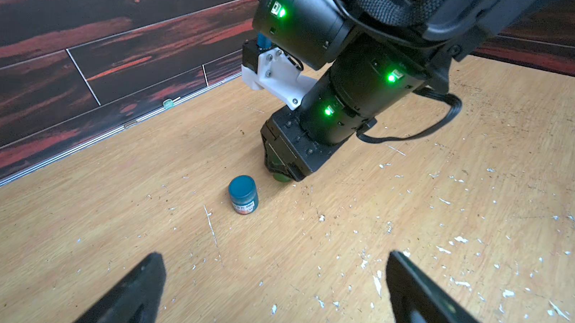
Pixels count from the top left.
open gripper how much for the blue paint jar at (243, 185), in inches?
approx. 1.2 in
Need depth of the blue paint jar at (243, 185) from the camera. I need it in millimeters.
approx. 288 mm
